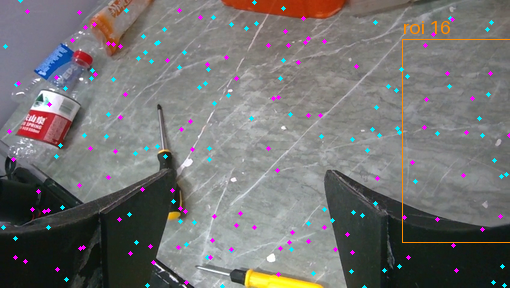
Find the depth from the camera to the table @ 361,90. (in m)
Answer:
0.332 meters
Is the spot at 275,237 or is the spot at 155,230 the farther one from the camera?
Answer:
The spot at 275,237
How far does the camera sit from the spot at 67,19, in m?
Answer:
0.634 meters
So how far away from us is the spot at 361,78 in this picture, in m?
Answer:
0.338 meters
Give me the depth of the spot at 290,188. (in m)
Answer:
0.313 meters
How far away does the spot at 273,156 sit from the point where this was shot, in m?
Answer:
0.336 meters
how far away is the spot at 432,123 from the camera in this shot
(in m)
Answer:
0.289 meters
